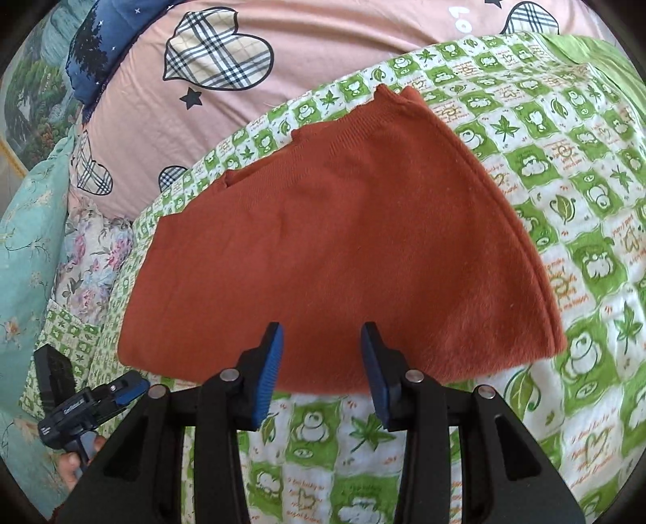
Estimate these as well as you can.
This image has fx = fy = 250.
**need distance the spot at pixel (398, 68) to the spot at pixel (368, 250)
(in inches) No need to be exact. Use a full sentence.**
The spot at pixel (368, 250) lies at a distance from the spot at pixel (398, 68) of about 11 inches.

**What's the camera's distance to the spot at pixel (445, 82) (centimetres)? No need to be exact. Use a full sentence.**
From where the picture was taken, the spot at pixel (445, 82) is about 21 centimetres away.

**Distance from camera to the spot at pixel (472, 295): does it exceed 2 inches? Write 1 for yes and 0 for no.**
1

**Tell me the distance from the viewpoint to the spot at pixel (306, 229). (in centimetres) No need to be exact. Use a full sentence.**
From where the picture was taken, the spot at pixel (306, 229) is about 21 centimetres away.

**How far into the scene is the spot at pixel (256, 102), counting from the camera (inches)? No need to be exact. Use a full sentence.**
The distance between the lens and the spot at pixel (256, 102) is 13 inches.

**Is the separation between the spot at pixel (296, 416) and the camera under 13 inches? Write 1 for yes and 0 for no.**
1

